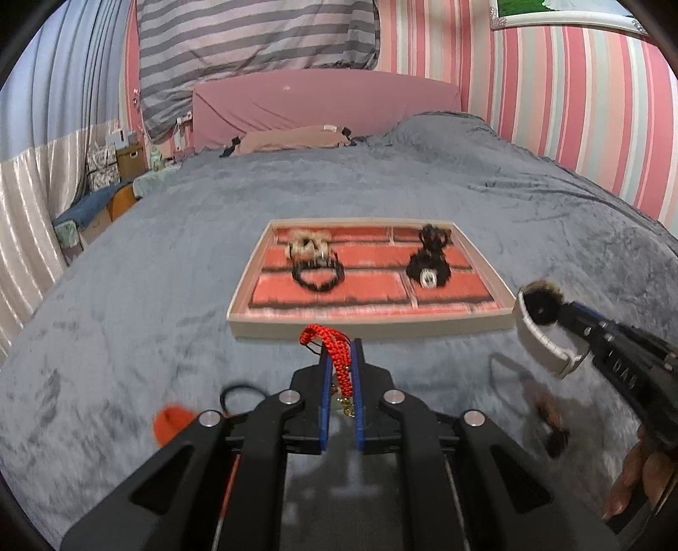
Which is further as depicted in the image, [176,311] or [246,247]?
[246,247]

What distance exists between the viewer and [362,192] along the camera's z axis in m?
0.67

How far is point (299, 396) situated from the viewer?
0.07 metres

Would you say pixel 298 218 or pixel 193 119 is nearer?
pixel 298 218

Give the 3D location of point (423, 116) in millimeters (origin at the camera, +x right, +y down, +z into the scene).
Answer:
(563, -1082, 1441)

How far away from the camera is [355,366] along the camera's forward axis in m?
0.09

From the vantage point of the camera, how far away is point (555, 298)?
154 millimetres

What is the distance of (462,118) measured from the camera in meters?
1.38

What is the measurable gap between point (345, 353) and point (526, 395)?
8.79 inches

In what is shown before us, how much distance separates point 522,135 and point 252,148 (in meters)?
1.63

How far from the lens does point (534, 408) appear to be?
0.596 feet

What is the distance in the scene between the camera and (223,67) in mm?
1241

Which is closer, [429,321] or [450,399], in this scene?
[450,399]

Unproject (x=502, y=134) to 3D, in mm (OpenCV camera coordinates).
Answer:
(1077, -947, 1283)

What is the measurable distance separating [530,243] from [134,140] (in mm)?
2416

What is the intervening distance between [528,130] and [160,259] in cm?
179.8

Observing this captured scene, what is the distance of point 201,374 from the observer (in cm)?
22.4
